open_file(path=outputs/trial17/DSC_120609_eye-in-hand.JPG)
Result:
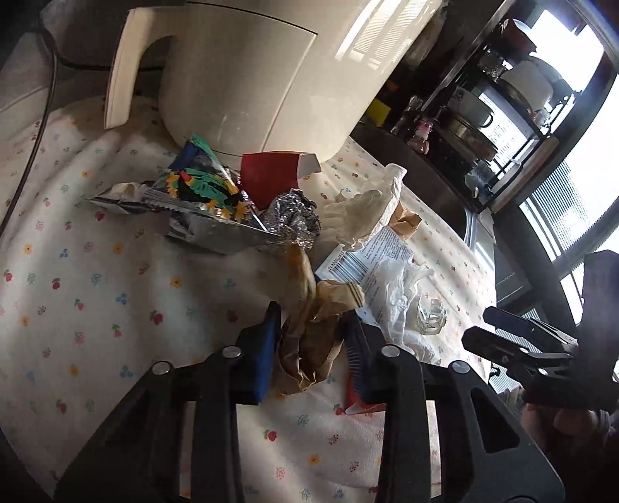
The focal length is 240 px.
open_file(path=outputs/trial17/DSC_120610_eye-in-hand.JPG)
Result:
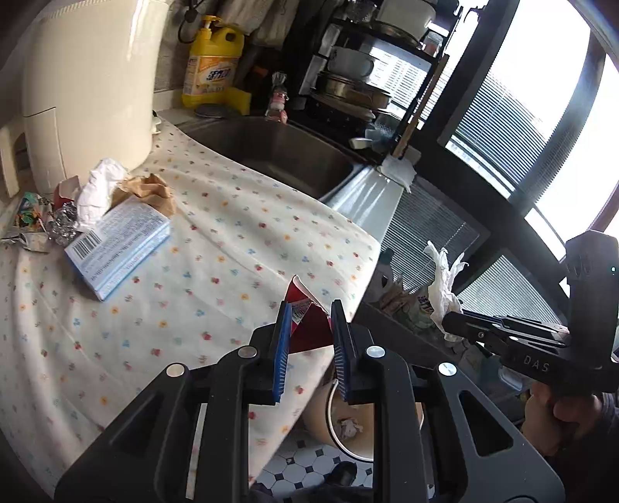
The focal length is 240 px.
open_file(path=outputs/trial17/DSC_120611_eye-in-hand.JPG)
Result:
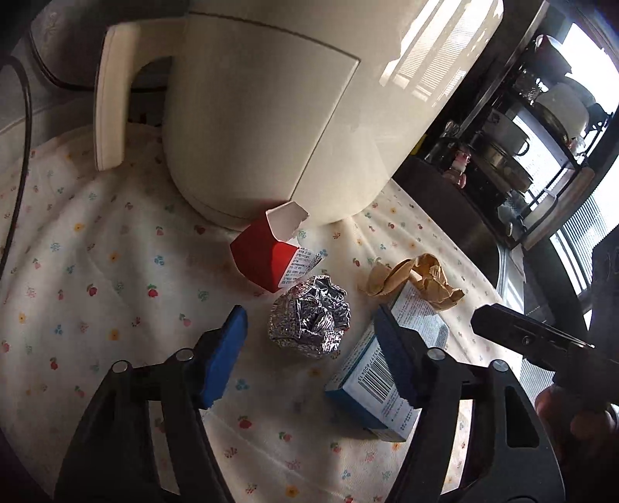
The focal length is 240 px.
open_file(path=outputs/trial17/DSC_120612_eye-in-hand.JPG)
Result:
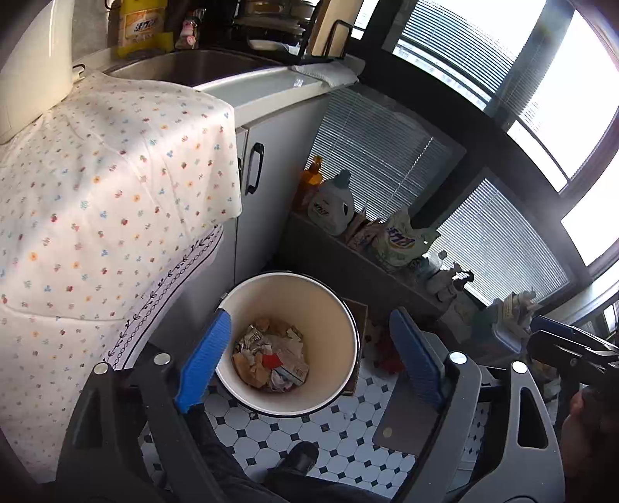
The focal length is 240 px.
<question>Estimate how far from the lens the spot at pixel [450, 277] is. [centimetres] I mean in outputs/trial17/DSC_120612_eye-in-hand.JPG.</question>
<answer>Relative to the camera, the spot at pixel [450, 277] sits at a depth of 81.5 cm.</answer>
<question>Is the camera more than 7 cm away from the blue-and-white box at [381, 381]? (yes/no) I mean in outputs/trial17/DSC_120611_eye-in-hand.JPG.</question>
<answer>Yes</answer>
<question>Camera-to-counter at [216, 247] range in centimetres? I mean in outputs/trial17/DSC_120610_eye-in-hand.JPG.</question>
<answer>The counter at [216, 247] lies at roughly 23.4 cm from the camera.</answer>
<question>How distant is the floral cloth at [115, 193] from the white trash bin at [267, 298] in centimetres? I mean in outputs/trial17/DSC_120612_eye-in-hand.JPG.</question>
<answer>Between the white trash bin at [267, 298] and the floral cloth at [115, 193], the distance is 34.2 cm.</answer>
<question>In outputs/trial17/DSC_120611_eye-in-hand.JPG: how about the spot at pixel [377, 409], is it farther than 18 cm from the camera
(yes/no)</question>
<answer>No</answer>
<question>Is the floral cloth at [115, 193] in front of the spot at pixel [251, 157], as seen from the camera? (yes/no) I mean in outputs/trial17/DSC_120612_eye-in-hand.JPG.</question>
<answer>Yes</answer>
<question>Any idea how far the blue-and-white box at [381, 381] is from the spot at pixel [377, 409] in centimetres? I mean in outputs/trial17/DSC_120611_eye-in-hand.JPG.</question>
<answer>The direct distance between the blue-and-white box at [381, 381] and the spot at pixel [377, 409] works out to 1.7 cm.</answer>
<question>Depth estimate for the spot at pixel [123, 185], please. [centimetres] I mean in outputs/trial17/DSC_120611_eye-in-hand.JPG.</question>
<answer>In camera coordinates, the spot at pixel [123, 185] has a depth of 13.4 cm.</answer>
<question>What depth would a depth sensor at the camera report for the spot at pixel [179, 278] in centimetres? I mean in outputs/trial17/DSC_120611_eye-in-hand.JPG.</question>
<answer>The spot at pixel [179, 278] has a depth from the camera of 12.6 cm.</answer>
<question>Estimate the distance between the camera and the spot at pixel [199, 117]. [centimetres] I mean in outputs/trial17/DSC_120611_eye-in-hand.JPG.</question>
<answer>In camera coordinates, the spot at pixel [199, 117] has a depth of 10.3 cm.</answer>
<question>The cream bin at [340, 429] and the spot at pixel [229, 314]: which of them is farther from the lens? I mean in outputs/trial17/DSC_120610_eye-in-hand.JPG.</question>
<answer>Looking at the cream bin at [340, 429] and the spot at pixel [229, 314], the one further back is the cream bin at [340, 429].</answer>
